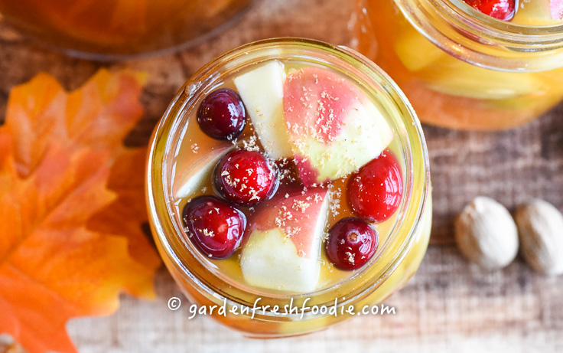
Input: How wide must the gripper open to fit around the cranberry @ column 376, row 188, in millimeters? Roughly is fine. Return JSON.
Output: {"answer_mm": 15}
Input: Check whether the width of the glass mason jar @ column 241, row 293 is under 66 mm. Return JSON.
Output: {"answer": false}
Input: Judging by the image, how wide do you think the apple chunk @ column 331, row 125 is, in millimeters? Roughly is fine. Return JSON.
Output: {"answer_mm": 32}
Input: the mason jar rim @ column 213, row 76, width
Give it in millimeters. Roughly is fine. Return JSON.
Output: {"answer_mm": 80}
